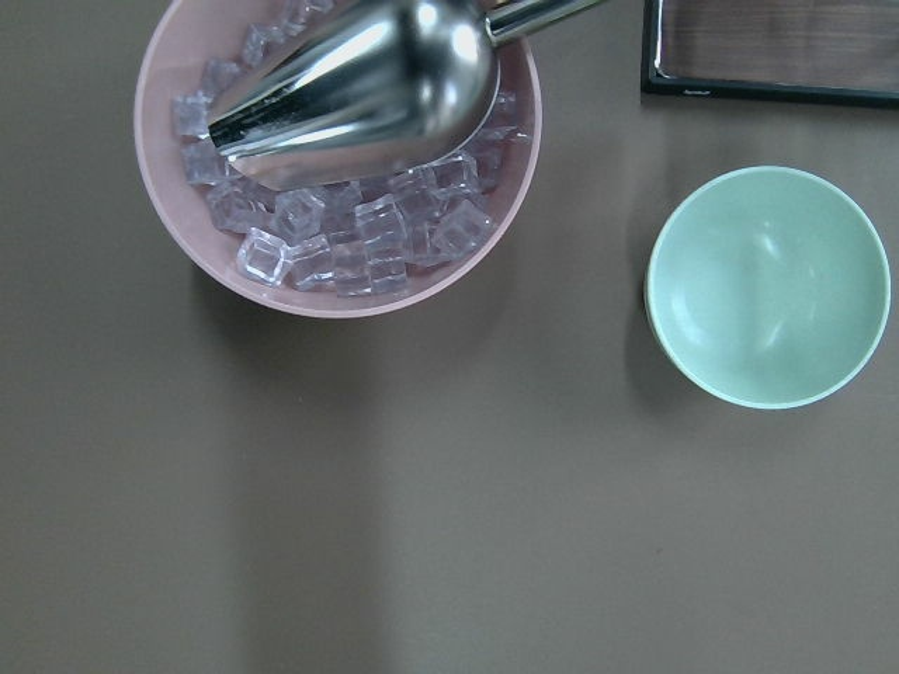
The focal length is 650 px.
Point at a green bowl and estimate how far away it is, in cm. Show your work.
Position in the image: (769, 289)
Edges: (715, 396), (823, 180)
Apparent size = √((823 - 715)² + (396 - 180)²) = 241 px
True size ≈ 13.6 cm
Distance from the camera = focal length × true size / apparent size = 650 × 13.6 / 241 = 36.7 cm
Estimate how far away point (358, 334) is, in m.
0.408
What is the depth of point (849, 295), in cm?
37.6
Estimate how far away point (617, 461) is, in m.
0.408
